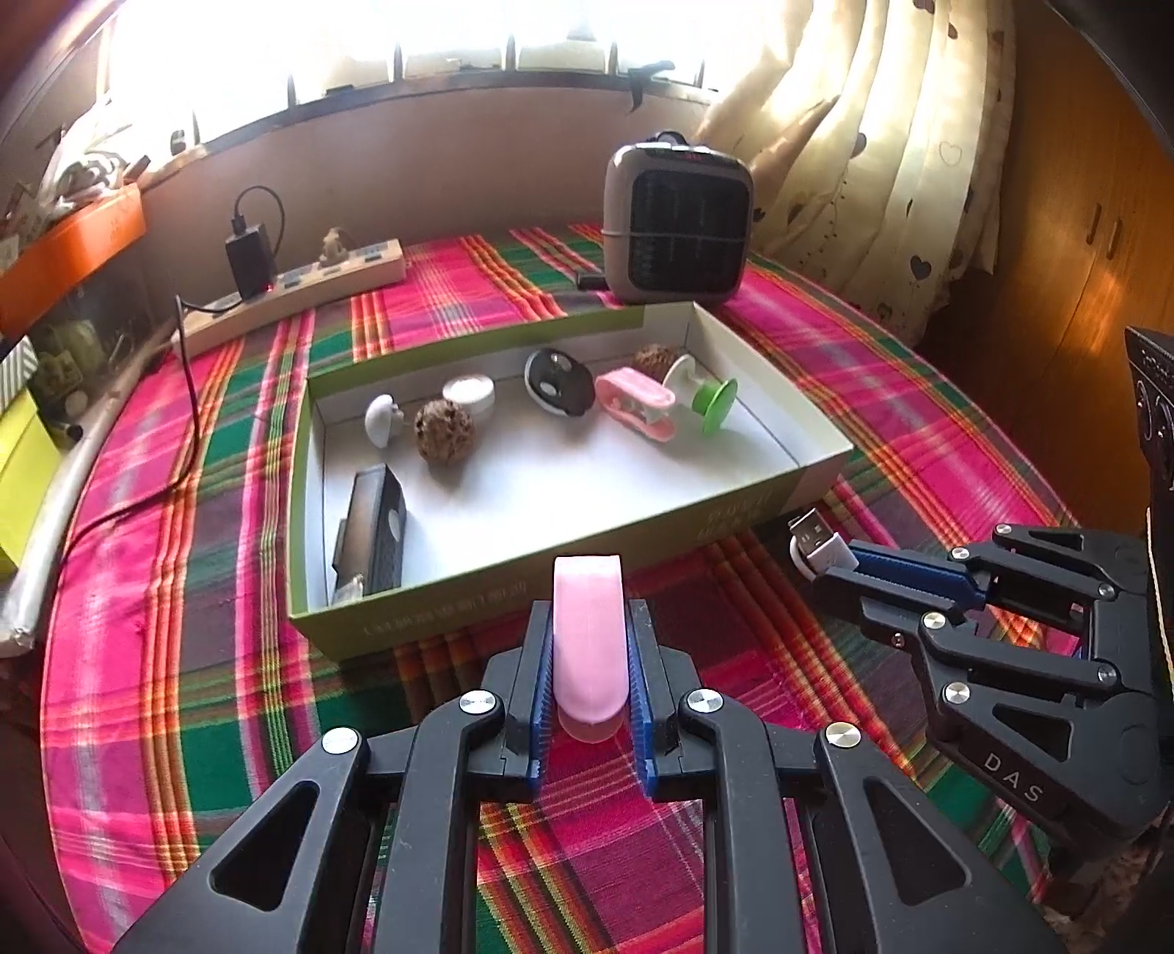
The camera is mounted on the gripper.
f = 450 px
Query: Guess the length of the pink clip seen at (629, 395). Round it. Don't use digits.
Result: four centimetres
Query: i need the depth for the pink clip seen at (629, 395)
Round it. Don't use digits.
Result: twenty-two centimetres
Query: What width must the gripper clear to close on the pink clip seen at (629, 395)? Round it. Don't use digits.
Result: three centimetres
